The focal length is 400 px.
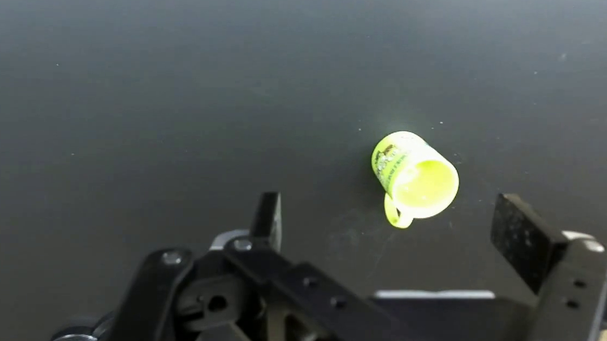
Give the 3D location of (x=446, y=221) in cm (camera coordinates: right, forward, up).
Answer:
(23.5, 64.7, -8.4)

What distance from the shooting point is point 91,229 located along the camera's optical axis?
0.57 meters

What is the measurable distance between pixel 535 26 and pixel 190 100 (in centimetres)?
47.0

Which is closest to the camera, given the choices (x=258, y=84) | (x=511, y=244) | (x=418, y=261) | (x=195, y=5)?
(x=511, y=244)

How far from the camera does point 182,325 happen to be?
10.9cm

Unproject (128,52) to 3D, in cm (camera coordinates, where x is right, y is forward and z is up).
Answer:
(-20.7, 47.3, 13.9)

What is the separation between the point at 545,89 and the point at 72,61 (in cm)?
62.9

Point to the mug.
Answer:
(413, 174)

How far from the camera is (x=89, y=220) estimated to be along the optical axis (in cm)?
56.0

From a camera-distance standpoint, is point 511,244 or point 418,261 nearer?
point 511,244

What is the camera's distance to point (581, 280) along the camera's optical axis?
3.58 inches

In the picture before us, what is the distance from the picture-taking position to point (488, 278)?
2.360 feet

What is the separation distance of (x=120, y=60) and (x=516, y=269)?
18.70 inches

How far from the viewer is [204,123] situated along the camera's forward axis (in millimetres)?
523

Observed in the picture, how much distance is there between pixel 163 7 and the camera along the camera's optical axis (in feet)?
1.50

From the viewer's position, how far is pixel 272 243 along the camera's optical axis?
134 millimetres

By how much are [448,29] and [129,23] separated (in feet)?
1.29

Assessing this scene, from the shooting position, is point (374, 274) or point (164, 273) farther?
point (374, 274)
